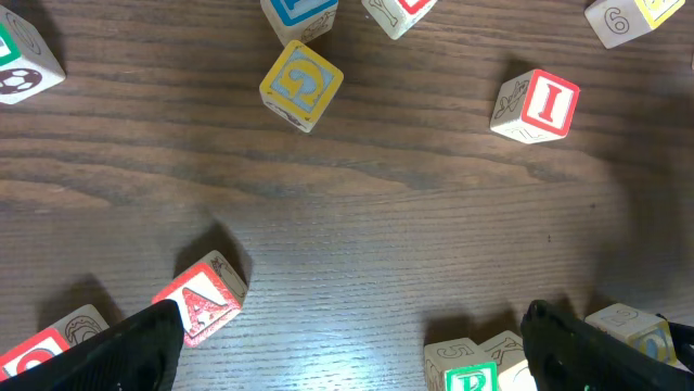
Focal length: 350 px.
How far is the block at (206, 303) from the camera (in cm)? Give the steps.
True size ≈ 3.1 cm
Endpoints: (183, 273), (223, 325)
Size in the image = √((223 − 183)² + (325 − 273)²) = 66 px
Distance from the camera = focal length × true size ÷ size in the image = 350 × 3.1 ÷ 66 = 16.4 cm
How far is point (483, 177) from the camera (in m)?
0.216
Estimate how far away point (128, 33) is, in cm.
18.0
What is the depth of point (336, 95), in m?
0.200
